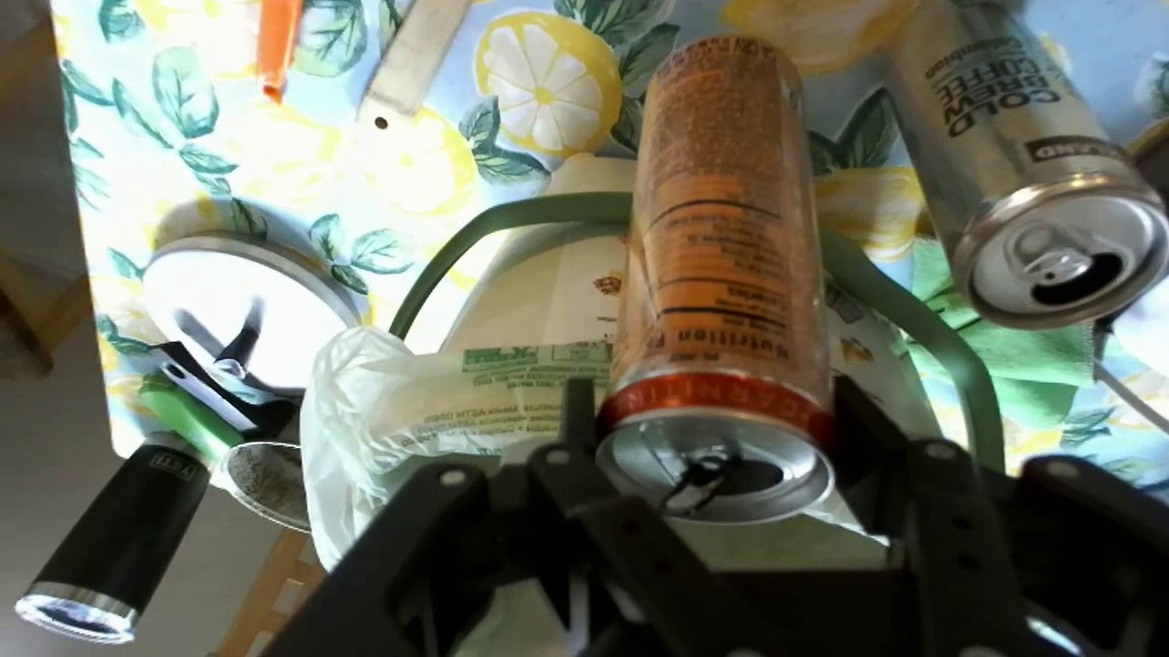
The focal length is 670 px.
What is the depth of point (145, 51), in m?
0.362
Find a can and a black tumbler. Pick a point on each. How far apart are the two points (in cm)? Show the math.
Can: at (1045, 206), depth ≈ 19.0 cm
Black tumbler: at (99, 578), depth ≈ 55.2 cm
Offset in the image plane ≈ 58.2 cm
Depth offset = 55.2 - 19.0 = 36.2 cm
Total distance = √(offset in the image plane² + depth offset²) = √(58.2² + 36.2²) = 68.5 cm
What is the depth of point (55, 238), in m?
1.490
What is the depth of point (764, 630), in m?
0.074
